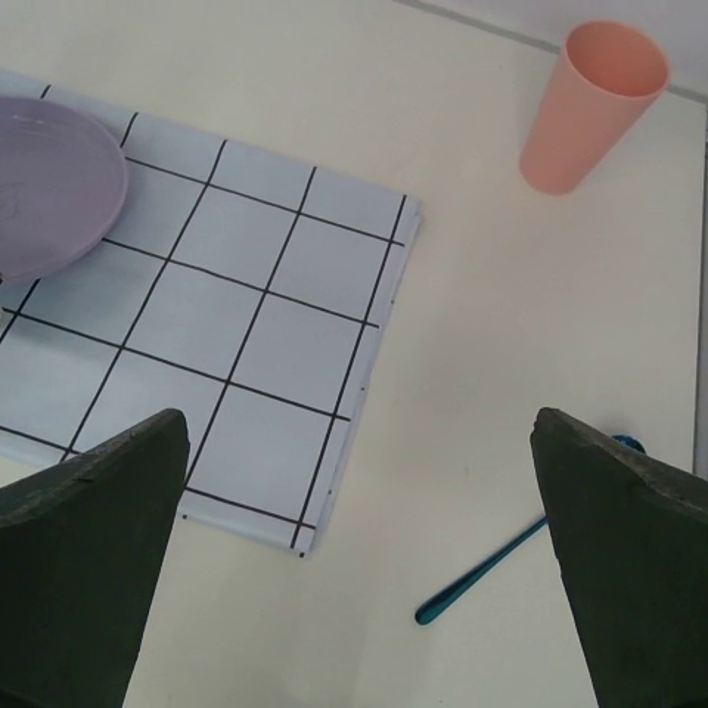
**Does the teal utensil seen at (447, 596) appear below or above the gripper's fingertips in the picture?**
below

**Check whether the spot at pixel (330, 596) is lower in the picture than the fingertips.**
yes

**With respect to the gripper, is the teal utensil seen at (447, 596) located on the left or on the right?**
right

